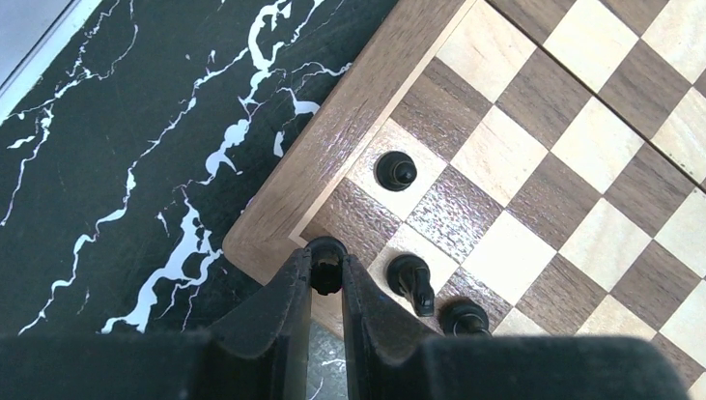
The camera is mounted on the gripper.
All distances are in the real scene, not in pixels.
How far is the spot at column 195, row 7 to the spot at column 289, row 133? about 6.7 centimeters
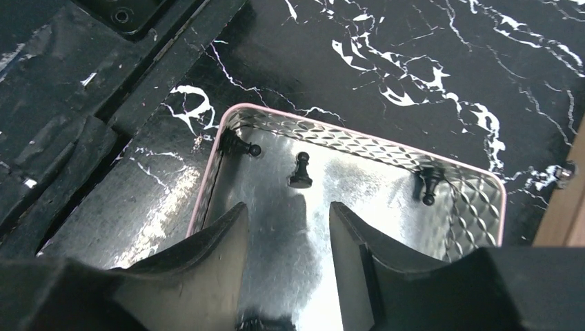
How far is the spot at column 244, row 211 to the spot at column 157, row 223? about 8.9 centimeters
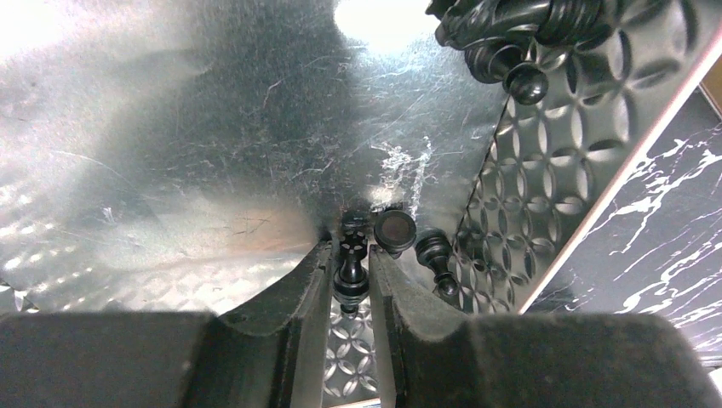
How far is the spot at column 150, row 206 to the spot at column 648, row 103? about 13.1 centimeters
